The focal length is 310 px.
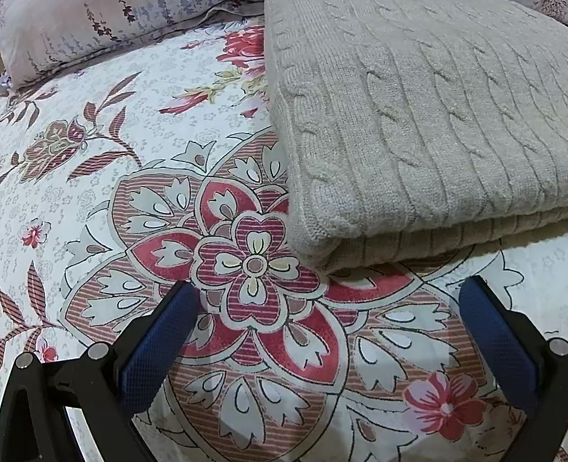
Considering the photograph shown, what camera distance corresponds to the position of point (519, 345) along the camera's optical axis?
0.201 feet

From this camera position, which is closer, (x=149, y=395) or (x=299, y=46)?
(x=149, y=395)

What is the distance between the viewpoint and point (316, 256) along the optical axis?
0.319 ft

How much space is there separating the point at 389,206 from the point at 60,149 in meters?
0.234

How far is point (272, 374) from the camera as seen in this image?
0.330 feet

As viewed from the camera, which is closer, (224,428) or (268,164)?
(224,428)

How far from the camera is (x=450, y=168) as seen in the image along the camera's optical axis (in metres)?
0.089

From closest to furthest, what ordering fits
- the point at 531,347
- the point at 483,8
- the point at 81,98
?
the point at 531,347 < the point at 483,8 < the point at 81,98

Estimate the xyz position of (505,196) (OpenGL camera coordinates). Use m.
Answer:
(0.073, 0.010, -0.086)

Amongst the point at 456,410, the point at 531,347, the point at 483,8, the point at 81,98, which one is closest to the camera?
the point at 531,347

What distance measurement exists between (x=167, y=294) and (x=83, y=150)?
0.487ft

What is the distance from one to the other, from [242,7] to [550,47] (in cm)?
27.6

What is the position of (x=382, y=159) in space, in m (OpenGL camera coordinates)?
(0.030, 0.022, -0.091)

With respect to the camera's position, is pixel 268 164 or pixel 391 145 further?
pixel 268 164

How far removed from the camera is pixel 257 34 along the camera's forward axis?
233mm

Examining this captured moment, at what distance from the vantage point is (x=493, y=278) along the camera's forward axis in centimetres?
10.6

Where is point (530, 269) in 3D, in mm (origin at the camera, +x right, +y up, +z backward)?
(102, -20, -102)

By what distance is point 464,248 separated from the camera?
0.376 feet

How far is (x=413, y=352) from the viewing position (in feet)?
0.314

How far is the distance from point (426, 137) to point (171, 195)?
0.119 m

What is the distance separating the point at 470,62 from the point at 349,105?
0.064m

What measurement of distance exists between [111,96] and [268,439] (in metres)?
0.261

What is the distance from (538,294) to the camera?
0.312ft
